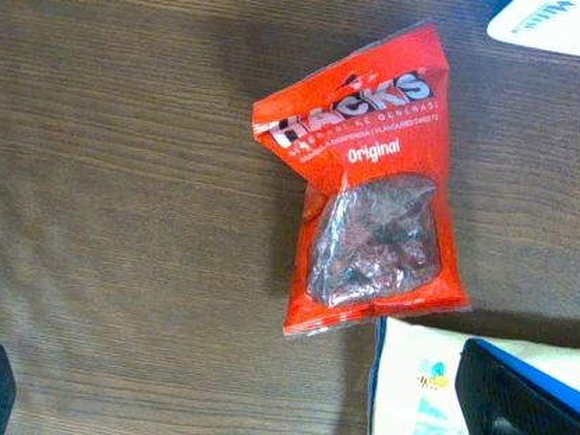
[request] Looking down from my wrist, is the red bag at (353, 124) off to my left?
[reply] No
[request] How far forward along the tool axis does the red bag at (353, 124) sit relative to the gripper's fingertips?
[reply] 14.6 cm
